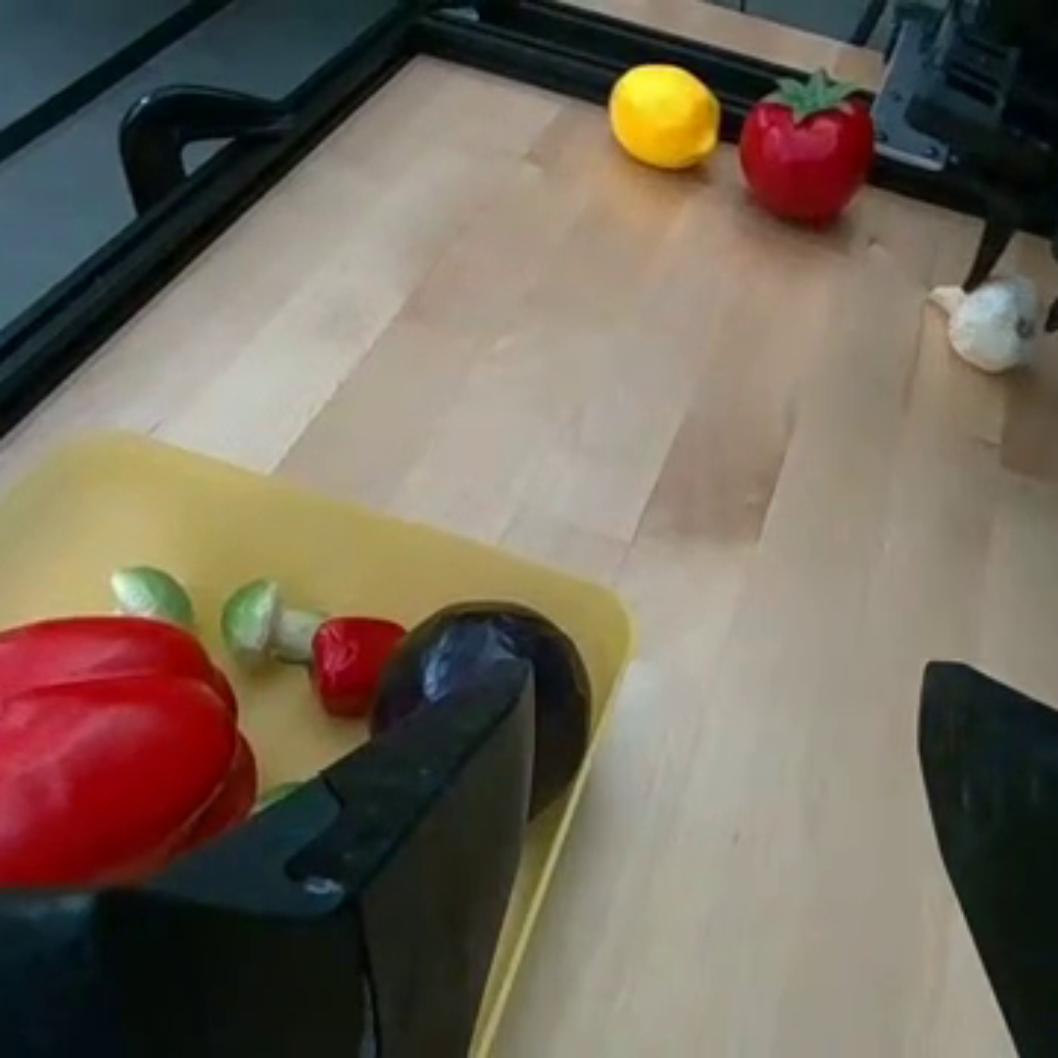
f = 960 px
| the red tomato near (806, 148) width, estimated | 6.7 centimetres |
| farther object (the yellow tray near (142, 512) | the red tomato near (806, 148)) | the red tomato |
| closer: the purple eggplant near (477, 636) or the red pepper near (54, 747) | the red pepper |
